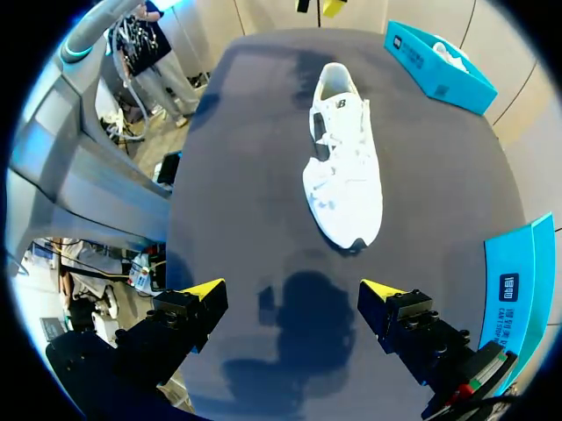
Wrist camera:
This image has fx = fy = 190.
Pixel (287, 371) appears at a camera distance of 21.6 cm.
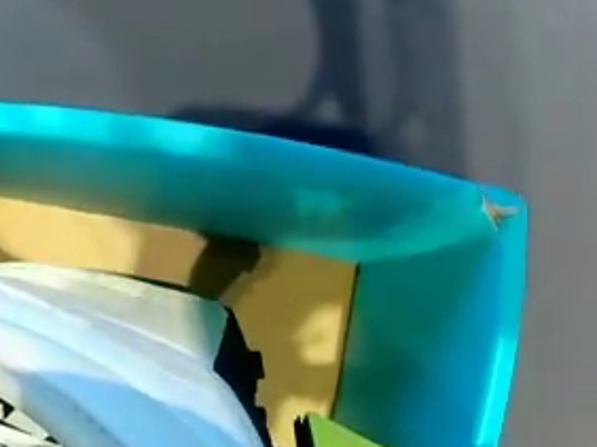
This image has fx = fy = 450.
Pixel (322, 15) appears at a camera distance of 26.0 cm.
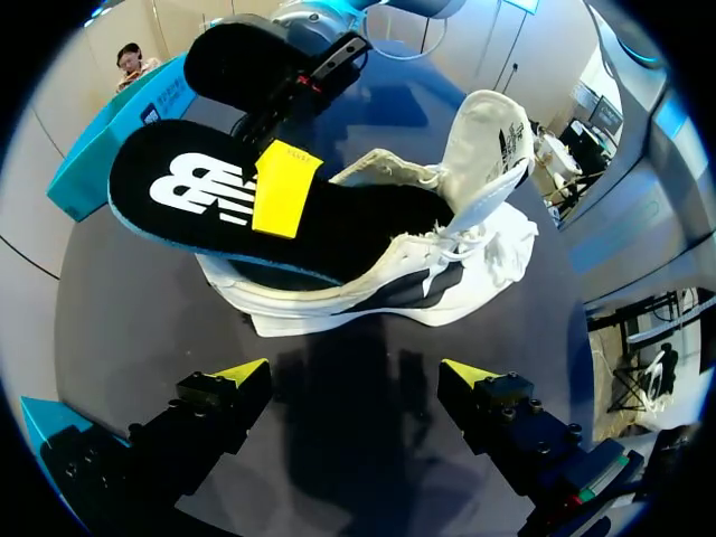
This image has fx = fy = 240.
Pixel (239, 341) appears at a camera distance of 19.3 cm.
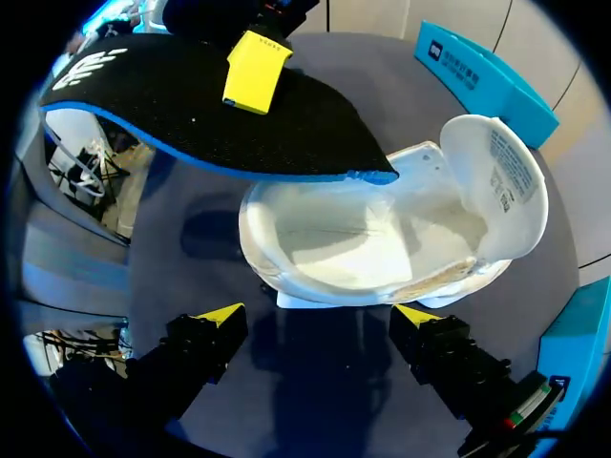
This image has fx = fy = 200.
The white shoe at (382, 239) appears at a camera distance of 17.3 cm.
